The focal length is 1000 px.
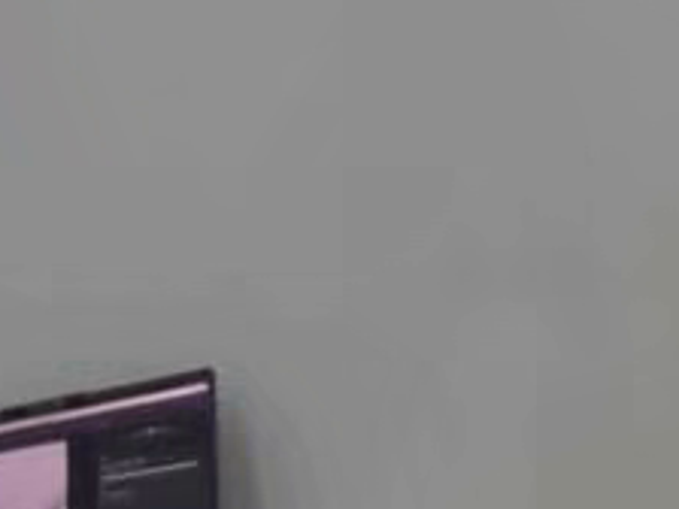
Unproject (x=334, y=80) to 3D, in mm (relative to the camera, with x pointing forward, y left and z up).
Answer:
(873, -1, 145)

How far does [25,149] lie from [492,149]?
0.474 m

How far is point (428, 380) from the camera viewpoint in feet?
2.591

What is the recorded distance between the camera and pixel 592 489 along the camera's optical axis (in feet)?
2.330

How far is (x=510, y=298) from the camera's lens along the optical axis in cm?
76.4

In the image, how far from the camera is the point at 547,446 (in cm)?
73.3

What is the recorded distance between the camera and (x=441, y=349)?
788mm

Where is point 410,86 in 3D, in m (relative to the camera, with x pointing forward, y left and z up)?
(0.837, -0.062, 0.137)

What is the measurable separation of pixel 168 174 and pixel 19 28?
0.772 feet

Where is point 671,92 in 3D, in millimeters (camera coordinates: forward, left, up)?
(725, -248, 122)

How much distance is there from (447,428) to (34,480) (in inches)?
14.94

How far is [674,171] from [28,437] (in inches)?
23.76

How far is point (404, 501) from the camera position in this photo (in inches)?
30.89

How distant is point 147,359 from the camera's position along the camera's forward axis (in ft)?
3.044

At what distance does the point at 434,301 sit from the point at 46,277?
1.296 ft

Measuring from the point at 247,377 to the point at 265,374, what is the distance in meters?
0.018

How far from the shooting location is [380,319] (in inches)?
32.21

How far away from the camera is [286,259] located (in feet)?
2.857
